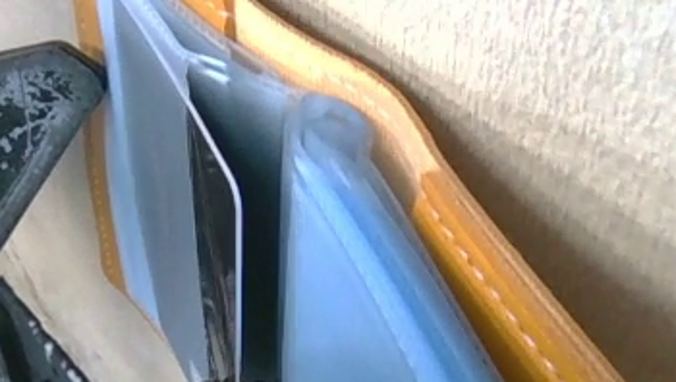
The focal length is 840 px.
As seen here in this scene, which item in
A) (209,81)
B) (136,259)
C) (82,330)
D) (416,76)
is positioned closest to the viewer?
(416,76)

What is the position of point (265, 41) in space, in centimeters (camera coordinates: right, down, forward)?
(-1.0, -2.0, 11.7)

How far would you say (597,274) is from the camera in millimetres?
92

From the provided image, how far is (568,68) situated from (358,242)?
28mm

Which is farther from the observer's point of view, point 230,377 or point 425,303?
point 230,377

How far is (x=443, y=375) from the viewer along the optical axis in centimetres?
8.9

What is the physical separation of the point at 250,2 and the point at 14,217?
0.236 ft

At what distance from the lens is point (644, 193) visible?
8.4 centimetres

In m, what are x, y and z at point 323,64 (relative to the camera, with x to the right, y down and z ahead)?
(-0.002, -0.016, 0.109)

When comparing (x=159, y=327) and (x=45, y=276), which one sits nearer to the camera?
(x=159, y=327)

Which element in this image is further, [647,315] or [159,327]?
[159,327]

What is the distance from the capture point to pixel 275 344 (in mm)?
124

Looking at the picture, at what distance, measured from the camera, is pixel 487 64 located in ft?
0.31

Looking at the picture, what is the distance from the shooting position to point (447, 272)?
95mm

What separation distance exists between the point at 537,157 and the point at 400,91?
0.02 metres

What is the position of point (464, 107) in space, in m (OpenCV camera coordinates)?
(0.014, -0.009, 0.098)

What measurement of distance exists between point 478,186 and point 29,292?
0.25 meters

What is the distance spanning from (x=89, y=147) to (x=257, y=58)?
8.4 cm

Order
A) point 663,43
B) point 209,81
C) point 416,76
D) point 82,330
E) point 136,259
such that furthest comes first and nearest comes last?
point 82,330 > point 136,259 > point 209,81 > point 416,76 > point 663,43

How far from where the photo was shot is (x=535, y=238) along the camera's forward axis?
0.10m

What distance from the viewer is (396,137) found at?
0.10m

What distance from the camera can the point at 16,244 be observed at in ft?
0.99
